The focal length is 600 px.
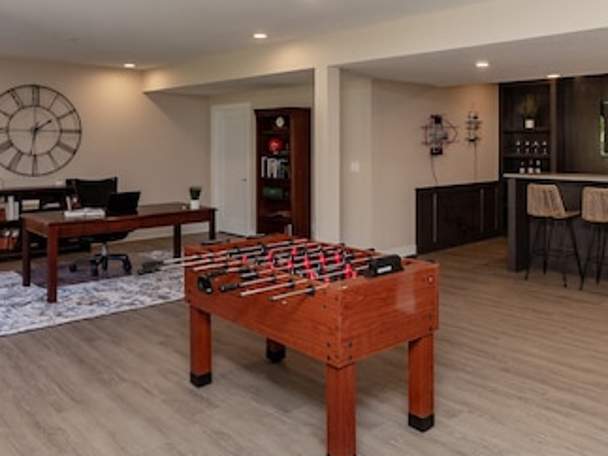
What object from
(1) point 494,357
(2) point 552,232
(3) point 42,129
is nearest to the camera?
(1) point 494,357

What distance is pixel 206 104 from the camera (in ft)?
29.8

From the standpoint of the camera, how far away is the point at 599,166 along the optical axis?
739 centimetres

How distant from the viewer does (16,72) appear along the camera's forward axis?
23.7ft

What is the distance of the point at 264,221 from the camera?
8.10 meters

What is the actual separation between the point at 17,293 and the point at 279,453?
3.74 meters

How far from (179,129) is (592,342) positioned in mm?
6456

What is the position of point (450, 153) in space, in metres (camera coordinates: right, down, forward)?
(1.94, -0.99, 7.74)

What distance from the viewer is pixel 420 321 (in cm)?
289

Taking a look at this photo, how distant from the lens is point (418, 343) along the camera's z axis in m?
2.93

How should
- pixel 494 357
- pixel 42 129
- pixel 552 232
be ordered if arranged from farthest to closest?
pixel 42 129 → pixel 552 232 → pixel 494 357

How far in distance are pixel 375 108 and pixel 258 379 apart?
13.0 feet

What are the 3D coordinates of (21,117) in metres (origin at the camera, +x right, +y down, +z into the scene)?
(-3.45, -1.37, 7.32)

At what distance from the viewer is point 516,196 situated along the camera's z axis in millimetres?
6240

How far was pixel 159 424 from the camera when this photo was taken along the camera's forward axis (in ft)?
10.1

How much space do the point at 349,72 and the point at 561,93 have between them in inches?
128

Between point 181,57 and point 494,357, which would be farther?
point 181,57

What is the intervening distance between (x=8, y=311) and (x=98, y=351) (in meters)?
1.34

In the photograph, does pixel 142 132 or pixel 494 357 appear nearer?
pixel 494 357

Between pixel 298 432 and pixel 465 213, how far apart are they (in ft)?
18.2

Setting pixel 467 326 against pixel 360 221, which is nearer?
pixel 467 326

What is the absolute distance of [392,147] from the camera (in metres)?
6.96

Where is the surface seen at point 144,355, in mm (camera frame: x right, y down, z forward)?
(-1042, 819, 4027)
